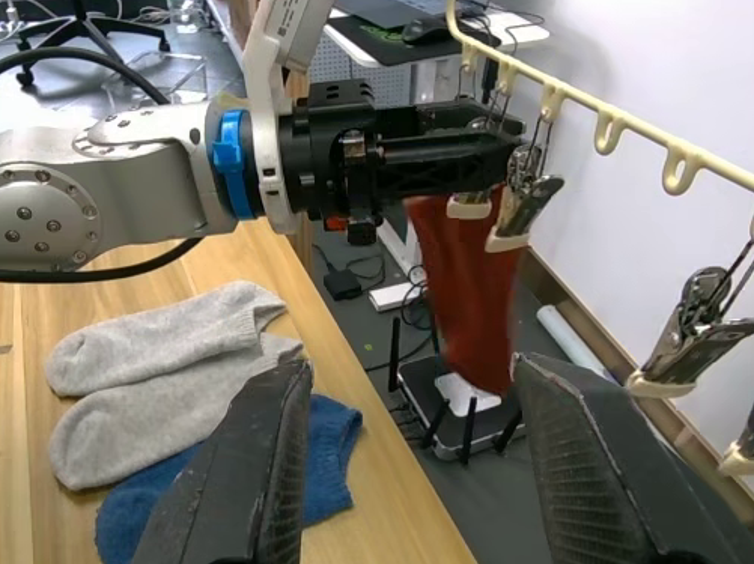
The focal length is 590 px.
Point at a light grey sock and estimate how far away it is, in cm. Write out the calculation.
Location: (154, 343)
Endpoints: (46, 374), (282, 302)
Apparent span = sqrt((282 - 46)^2 + (374 - 302)^2) = 247 px
Physical span: about 19.1 cm
Distance = focal length * physical span / apparent span = 590 * 19.1 / 247 = 45.6 cm
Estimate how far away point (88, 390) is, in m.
0.435
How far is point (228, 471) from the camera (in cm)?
6.9
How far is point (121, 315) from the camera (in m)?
0.506
